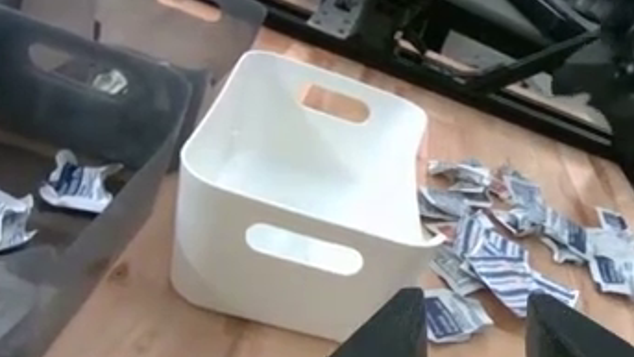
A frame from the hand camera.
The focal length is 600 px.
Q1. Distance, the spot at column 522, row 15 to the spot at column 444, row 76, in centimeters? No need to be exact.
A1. Approximately 38 cm.

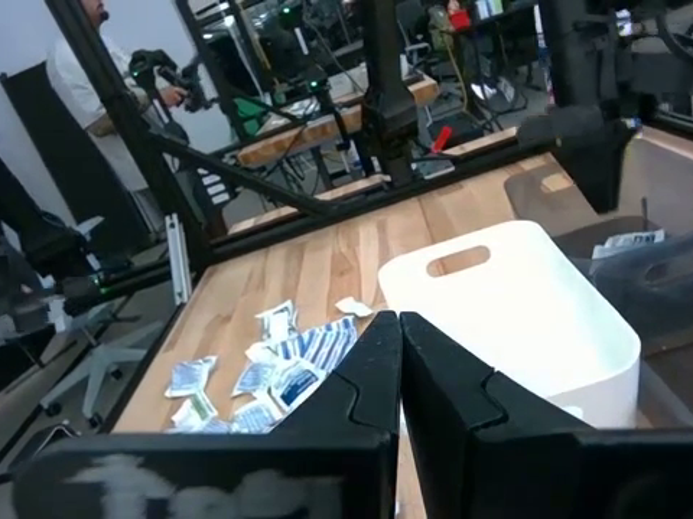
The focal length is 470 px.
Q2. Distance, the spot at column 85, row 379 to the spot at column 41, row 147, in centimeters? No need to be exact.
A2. Approximately 204 cm.

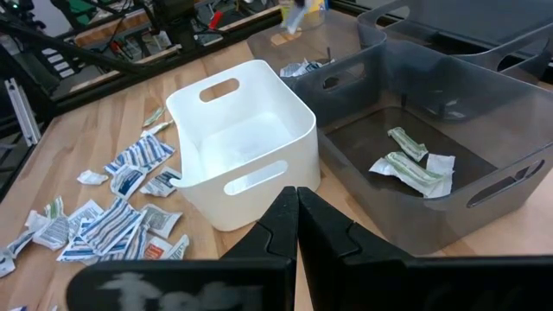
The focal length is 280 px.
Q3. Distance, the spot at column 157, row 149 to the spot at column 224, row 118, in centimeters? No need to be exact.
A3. Approximately 11 cm.

